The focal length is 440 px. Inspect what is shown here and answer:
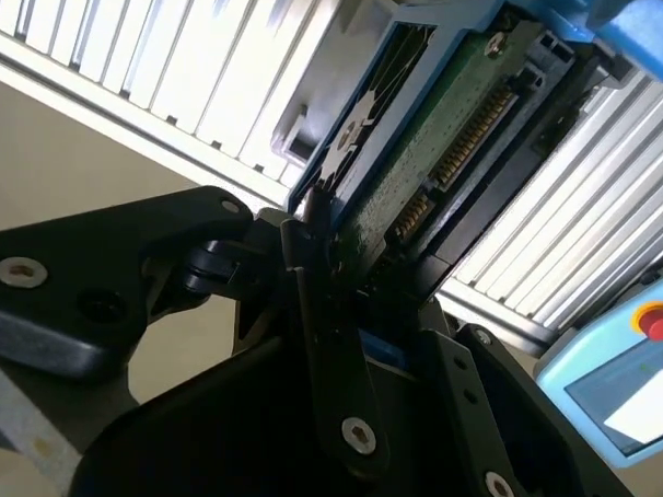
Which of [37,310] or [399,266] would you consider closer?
[37,310]

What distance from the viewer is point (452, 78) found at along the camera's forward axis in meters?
0.11

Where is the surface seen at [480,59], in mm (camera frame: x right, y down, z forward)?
(36, -45, 103)

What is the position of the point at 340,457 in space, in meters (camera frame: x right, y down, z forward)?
(0.001, 0.030, 0.062)

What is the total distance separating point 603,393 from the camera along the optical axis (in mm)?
455

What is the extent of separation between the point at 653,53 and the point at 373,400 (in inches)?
3.01

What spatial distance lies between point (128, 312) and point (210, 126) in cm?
31.9

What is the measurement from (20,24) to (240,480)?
0.40 meters

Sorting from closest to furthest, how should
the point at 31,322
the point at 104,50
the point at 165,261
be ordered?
the point at 31,322, the point at 165,261, the point at 104,50

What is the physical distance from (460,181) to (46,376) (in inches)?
3.48

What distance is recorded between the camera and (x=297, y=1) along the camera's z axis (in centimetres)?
31.5

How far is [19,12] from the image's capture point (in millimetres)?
319

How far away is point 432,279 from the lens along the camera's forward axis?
0.11m

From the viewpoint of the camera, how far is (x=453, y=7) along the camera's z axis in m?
0.13

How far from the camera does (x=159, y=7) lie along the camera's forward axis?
31.7 cm

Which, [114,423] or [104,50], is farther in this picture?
[104,50]

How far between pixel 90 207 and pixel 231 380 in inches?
15.37

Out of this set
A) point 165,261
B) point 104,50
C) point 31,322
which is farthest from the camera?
point 104,50

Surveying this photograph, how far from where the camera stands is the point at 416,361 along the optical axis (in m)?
0.10

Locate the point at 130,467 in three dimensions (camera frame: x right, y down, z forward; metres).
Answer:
(-0.026, 0.028, 0.055)

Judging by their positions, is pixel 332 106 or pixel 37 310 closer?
pixel 37 310

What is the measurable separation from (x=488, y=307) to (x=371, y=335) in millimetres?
372

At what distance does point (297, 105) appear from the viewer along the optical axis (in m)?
0.34
